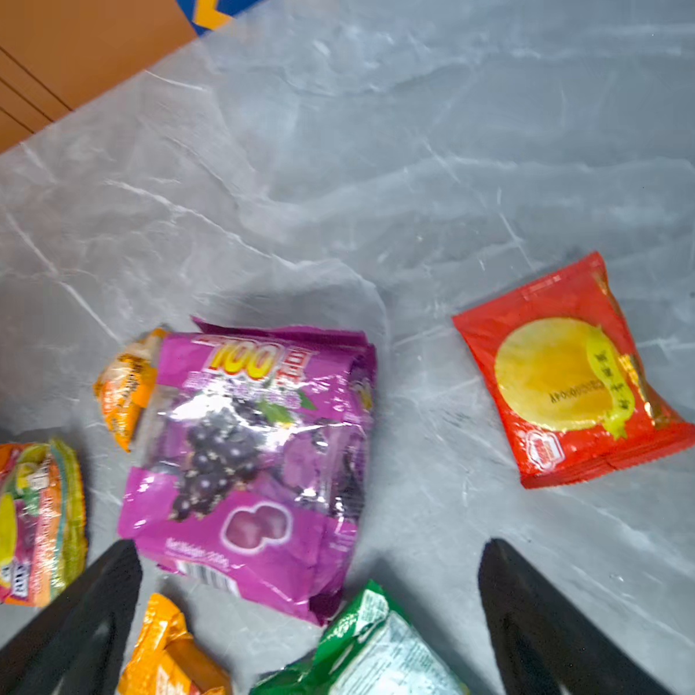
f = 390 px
Operator: Still short of the magenta pouch near (245, 481) after the jaws advance 9 in straight ahead? Return a boolean.
Robot: false
Operator: Which way and how far, horizontally and vertically, to line the fingers up with the small orange packet near (168, 667) in inches? Count right and up as positive.
Robot: (-3.7, -8.1)
Operator: The gripper should point straight at the green packet near (373, 655). How far must it move in each in-plane direction in inches? Use signs: + is right and up.
Robot: (1.3, -5.7)
Operator: distance gripper fingertips→the red packet near (589, 423) in inches?
Robot: 7.3
Operator: which way to nudge the arm for the magenta pouch near (245, 481), left or right
Robot: left
